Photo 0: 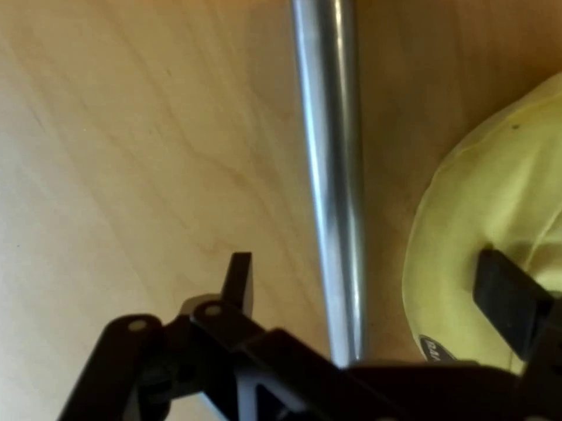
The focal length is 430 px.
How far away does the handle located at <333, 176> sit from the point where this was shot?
15.4 centimetres.
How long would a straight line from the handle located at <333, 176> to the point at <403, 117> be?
3.9 centimetres.
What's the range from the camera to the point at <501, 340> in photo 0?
15.8 centimetres.
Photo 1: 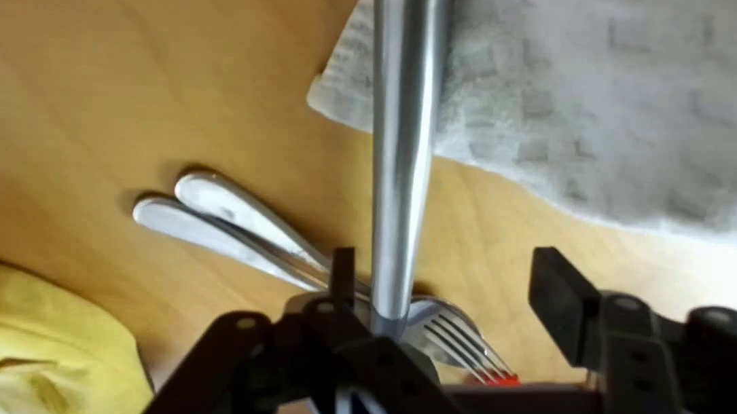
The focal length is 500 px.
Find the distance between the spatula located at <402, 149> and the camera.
15.2 centimetres.
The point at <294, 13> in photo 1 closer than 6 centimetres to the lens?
No.
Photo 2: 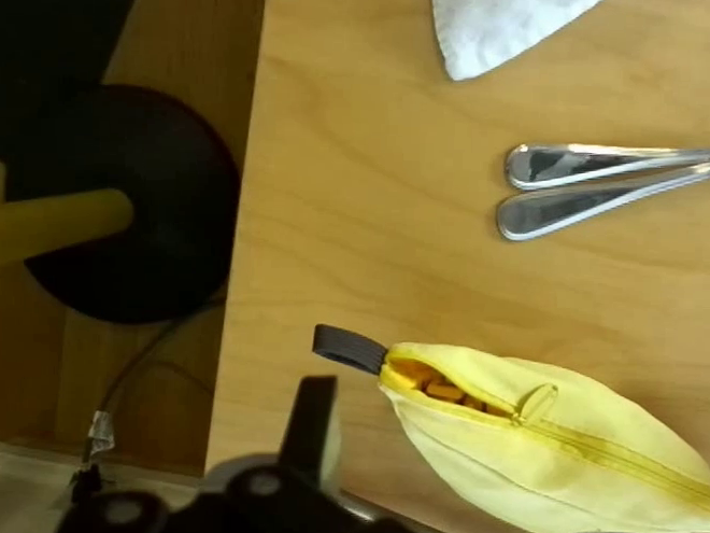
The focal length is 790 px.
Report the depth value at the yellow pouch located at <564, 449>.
39.0 centimetres.
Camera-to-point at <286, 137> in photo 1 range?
18.8 centimetres.
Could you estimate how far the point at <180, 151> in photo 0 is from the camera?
17.8 centimetres.
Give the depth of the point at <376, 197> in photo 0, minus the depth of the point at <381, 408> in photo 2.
-26.2 centimetres.
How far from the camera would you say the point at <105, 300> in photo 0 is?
21.7 centimetres.
